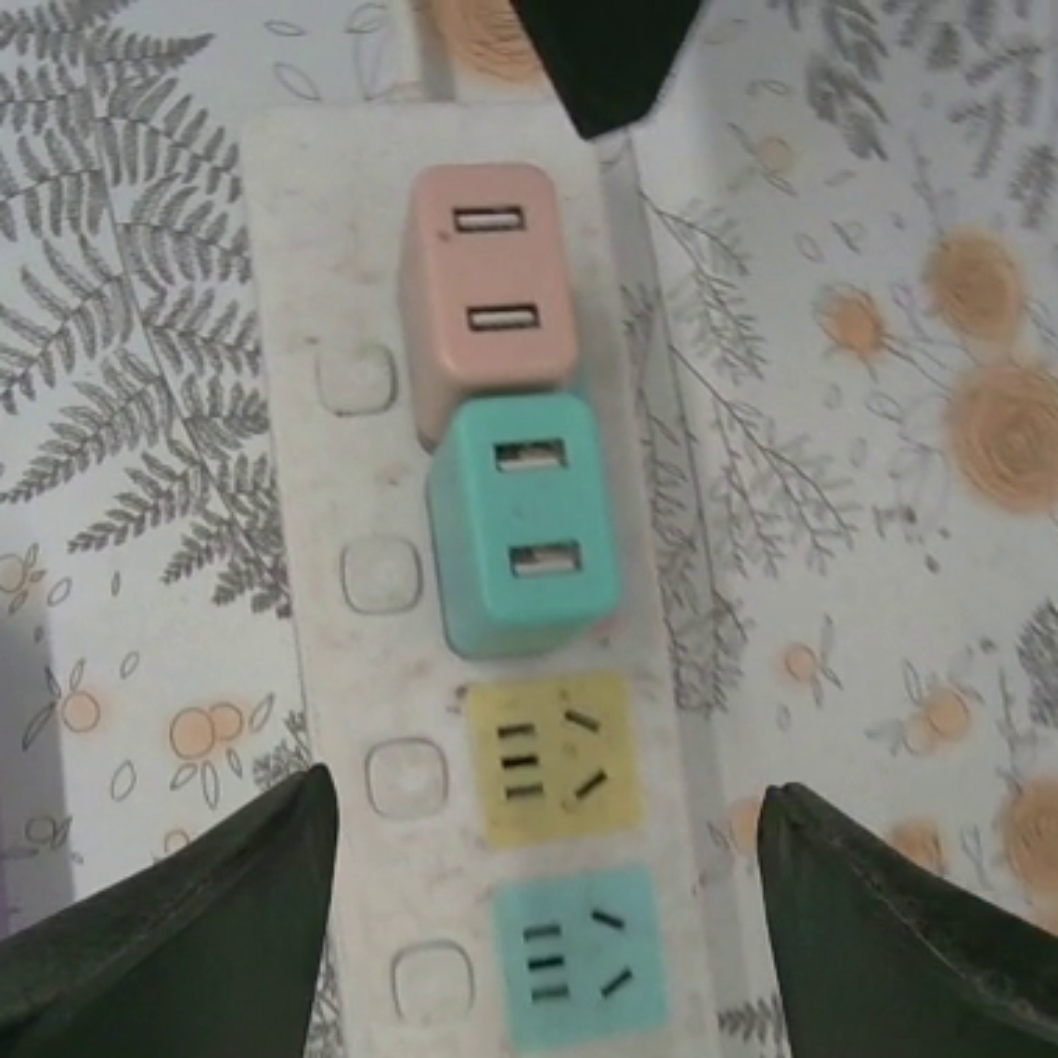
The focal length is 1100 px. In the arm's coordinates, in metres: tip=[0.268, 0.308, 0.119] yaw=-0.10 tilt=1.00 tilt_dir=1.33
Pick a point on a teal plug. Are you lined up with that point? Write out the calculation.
Teal plug: pixel (527, 558)
Spot straight below the gripper: (470, 799)
Offset right in the picture: about 0.004 m
Offset up in the picture: about 0.042 m
Picture right, in the arm's axes = (cos(yaw), sin(yaw)) = (cos(-0.10), sin(-0.10)) = (0.995, -0.100)
Picture up, in the arm's axes = (-sin(yaw), cos(yaw)) = (0.100, 0.995)
Move = offset right * picture right + offset up * picture up = 0.004 * (0.995, -0.100) + 0.042 * (0.100, 0.995) = (0.008, 0.041) m
Target = tip + move = (0.268, 0.308) + (0.008, 0.041) = (0.276, 0.349) m
Length of the move = sqrt(0.008^2 + 0.041^2) = 0.042 m
Lined up (within 0.02 m)? 0.042 >= 0.02, so no
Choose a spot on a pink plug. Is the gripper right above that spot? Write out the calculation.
Pink plug: pixel (485, 293)
Spot straight below the gripper: (470, 799)
Offset right in the picture: about -0.005 m
Offset up in the picture: about 0.087 m
Picture right, in the arm's axes = (cos(yaw), sin(yaw)) = (cos(-0.10), sin(-0.10)) = (0.995, -0.100)
Picture up, in the arm's axes = (-sin(yaw), cos(yaw)) = (0.100, 0.995)
Move = offset right * picture right + offset up * picture up = -0.005 * (0.995, -0.100) + 0.087 * (0.100, 0.995) = (0.004, 0.087) m
Target = tip + move = (0.268, 0.308) + (0.004, 0.087) = (0.272, 0.395) m
Length of the move = sqrt(0.004^2 + 0.087^2) = 0.087 m
Lined up (within 0.02 m)? 0.087 >= 0.02, so no
